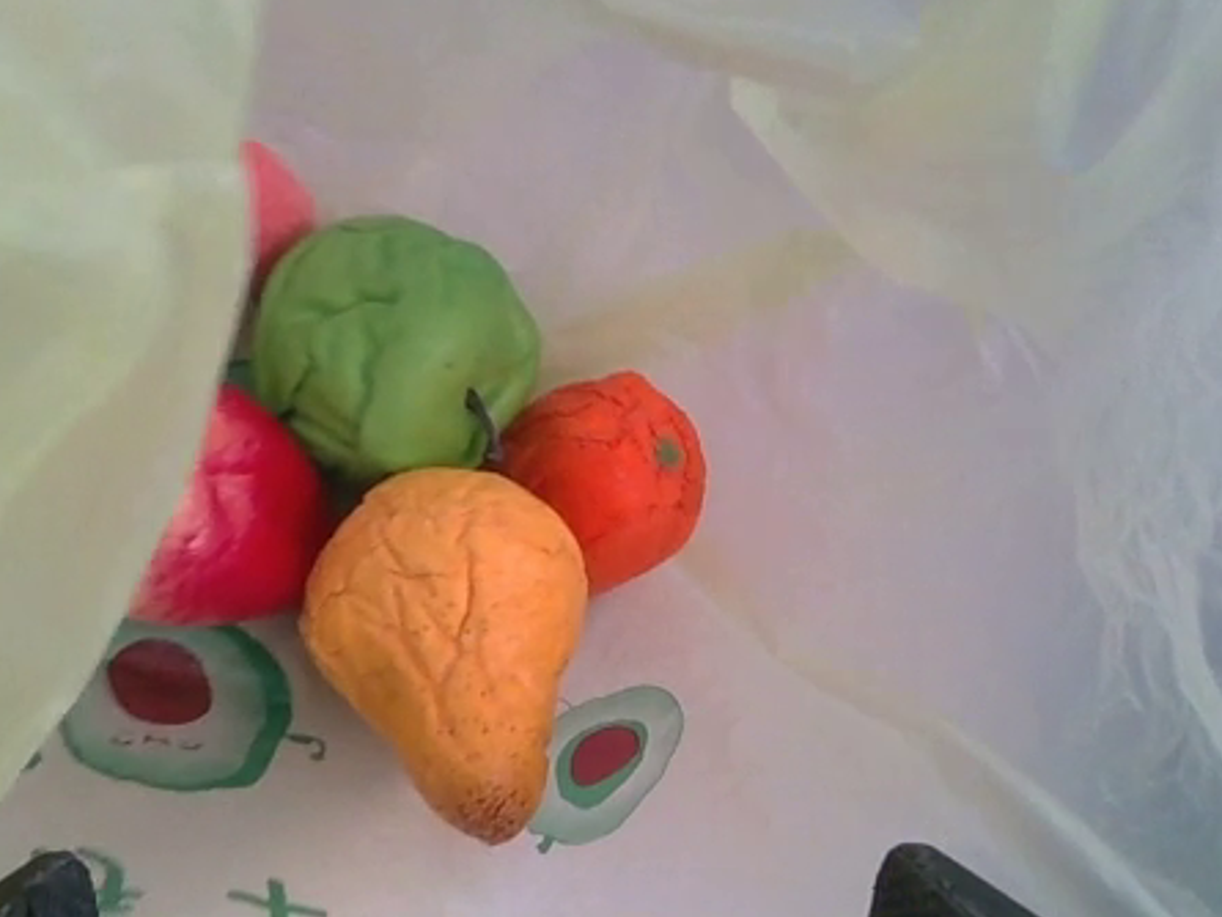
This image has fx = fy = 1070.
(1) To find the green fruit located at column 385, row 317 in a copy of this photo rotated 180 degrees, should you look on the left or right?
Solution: right
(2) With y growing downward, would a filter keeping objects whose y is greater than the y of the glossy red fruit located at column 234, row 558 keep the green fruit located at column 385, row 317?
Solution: no
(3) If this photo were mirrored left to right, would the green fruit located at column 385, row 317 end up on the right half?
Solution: yes
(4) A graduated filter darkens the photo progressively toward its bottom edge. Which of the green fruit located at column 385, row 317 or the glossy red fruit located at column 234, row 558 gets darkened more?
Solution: the glossy red fruit
